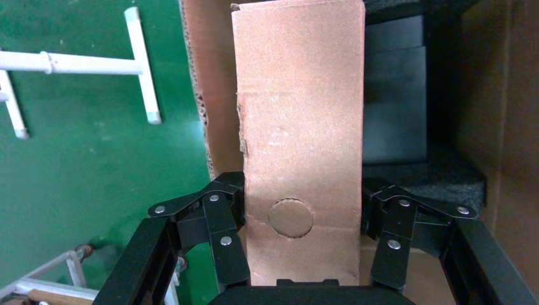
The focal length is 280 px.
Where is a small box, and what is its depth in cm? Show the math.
Location: (298, 126)
Edge pixels: (240, 142), (361, 142)
Apparent size = 361 − 240 = 121 px
True size ≈ 5.5 cm
Depth = focal length × true size / apparent size = 280 × 5.5 / 121 = 12.7 cm
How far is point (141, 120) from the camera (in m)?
1.39
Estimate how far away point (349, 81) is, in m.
0.12
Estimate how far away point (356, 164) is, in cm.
12.3
